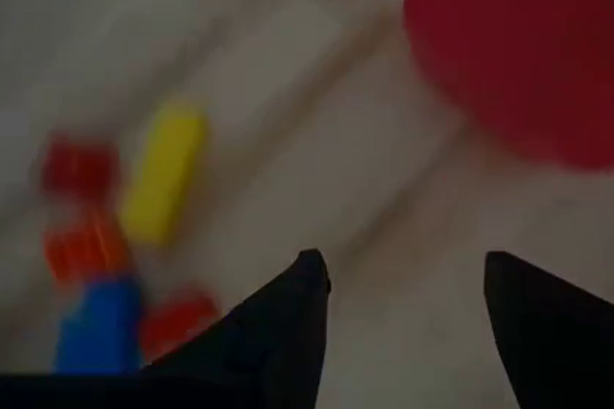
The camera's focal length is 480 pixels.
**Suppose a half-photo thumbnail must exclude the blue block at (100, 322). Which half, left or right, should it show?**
Right.

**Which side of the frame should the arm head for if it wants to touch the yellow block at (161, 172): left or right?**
Left.

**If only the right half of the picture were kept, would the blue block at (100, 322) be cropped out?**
Yes.

